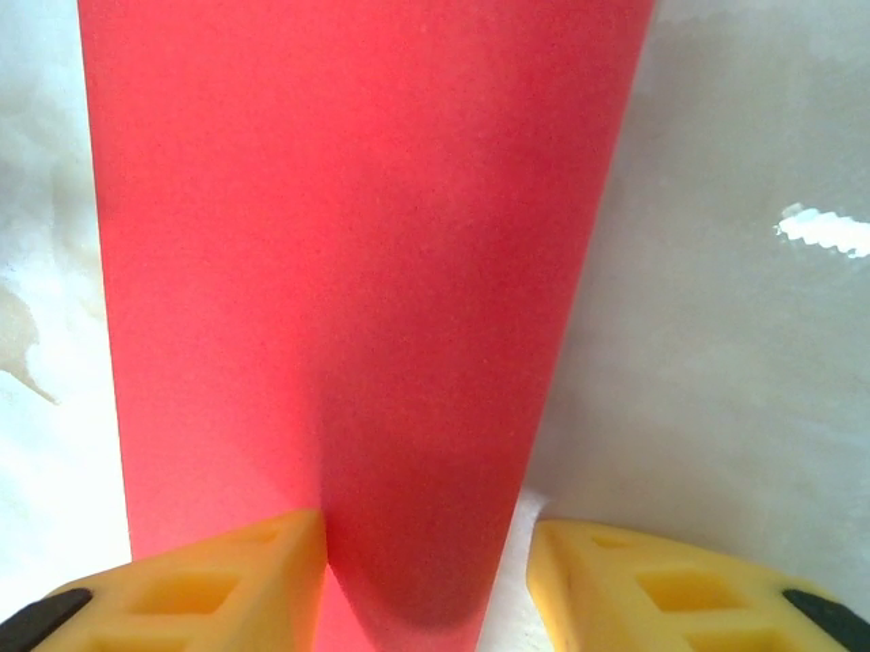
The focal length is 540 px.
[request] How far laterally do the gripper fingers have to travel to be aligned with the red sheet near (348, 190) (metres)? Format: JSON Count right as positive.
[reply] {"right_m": -0.013}
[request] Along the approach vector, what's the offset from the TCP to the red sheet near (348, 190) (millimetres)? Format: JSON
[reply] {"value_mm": 9}
